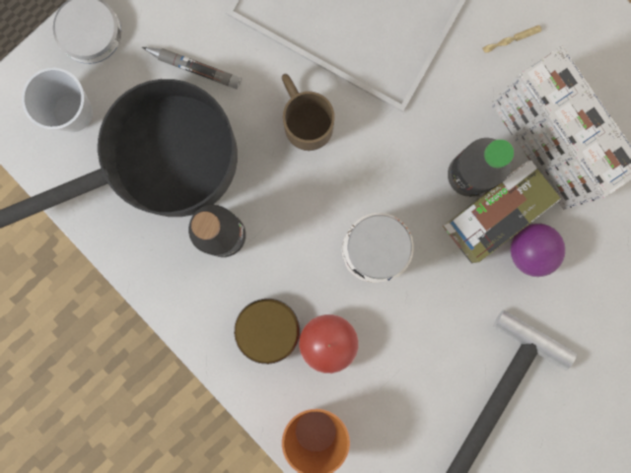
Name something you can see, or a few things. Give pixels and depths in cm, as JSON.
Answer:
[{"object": "mug", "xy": [307, 117], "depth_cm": 139.7}, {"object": "bottle", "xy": [217, 232], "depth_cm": 116.8}]

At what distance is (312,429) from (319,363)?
108 millimetres

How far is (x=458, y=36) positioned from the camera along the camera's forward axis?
1.41m

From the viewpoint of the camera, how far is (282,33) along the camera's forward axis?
1.40 meters

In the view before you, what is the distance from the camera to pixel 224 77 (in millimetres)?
1387

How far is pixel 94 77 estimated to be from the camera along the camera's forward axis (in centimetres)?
140.4

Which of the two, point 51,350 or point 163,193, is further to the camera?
point 51,350

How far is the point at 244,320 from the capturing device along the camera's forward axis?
135.4 cm

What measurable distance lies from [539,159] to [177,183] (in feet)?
1.55

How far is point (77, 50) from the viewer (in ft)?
4.50

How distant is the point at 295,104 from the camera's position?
4.498 feet

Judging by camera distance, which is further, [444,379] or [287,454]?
[444,379]

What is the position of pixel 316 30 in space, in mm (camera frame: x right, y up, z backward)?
(2, 275, -1404)

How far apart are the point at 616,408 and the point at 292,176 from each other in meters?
0.53

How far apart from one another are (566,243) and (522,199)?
0.12 m

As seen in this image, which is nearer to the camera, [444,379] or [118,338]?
[444,379]

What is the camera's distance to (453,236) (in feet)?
4.48

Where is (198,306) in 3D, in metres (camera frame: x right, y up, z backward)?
(-0.154, -0.093, -1.390)
